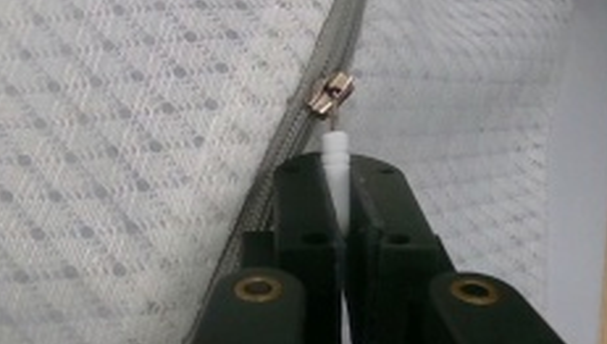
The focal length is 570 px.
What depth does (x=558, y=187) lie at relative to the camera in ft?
0.598

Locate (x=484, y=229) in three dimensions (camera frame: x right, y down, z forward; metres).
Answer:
(0.053, 0.017, 0.166)

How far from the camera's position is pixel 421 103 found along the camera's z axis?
6.85 inches

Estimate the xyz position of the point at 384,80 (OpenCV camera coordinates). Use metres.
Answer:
(0.024, -0.027, 0.170)

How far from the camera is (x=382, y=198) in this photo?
9.6 centimetres

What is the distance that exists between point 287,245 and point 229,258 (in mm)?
53

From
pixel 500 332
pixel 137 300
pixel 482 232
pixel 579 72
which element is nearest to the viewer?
pixel 500 332

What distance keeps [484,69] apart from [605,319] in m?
0.085

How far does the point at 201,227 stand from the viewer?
0.135m

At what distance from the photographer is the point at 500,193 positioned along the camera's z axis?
6.86 inches

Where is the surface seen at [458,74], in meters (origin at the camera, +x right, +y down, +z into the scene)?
(0.049, -0.030, 0.183)

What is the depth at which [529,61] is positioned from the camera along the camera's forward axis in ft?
0.654

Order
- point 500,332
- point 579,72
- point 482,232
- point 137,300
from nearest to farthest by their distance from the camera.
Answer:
point 500,332 < point 137,300 < point 482,232 < point 579,72

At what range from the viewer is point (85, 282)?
4.99 inches

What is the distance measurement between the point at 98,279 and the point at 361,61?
0.094 meters

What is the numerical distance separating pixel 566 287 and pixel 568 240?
0.053 feet

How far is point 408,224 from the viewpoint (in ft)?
0.287

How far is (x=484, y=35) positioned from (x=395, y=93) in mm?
48

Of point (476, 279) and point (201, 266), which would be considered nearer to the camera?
point (476, 279)

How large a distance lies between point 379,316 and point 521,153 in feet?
0.398

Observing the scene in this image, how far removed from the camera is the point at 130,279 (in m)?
0.129

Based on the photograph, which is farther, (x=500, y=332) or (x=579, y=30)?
(x=579, y=30)

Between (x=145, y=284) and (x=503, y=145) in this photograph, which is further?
(x=503, y=145)
